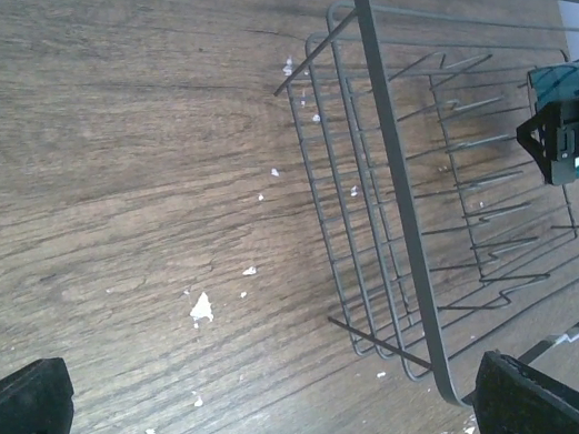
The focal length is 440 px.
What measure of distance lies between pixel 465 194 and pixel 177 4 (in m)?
0.322

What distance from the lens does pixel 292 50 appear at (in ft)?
1.135

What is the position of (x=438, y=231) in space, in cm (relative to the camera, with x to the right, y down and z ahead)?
(13.9, 1.4, 41.5)

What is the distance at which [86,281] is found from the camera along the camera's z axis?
0.787ft

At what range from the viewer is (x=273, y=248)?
0.313 m

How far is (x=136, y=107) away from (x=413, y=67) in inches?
11.02

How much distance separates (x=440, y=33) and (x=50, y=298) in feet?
1.433

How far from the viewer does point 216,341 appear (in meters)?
0.280

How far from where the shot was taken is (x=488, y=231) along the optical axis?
0.463 meters

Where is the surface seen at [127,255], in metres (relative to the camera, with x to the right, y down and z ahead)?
(-0.097, 0.023, 0.255)

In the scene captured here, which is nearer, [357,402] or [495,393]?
[495,393]

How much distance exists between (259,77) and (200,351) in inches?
7.85

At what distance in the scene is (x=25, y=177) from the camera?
9.03 inches

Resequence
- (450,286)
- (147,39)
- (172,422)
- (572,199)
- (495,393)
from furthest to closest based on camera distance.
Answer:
(572,199) → (450,286) → (147,39) → (172,422) → (495,393)

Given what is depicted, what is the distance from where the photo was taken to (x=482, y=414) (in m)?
0.093

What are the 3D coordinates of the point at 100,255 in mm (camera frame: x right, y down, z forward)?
(-109, 23, 246)

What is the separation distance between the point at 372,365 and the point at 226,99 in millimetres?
237

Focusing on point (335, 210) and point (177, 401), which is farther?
point (335, 210)

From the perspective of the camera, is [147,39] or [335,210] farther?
[335,210]

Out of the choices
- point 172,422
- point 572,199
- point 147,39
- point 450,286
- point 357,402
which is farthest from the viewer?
point 572,199

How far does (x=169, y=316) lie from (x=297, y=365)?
0.103 meters

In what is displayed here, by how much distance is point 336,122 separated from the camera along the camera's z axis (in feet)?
1.188

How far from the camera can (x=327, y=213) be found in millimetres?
345
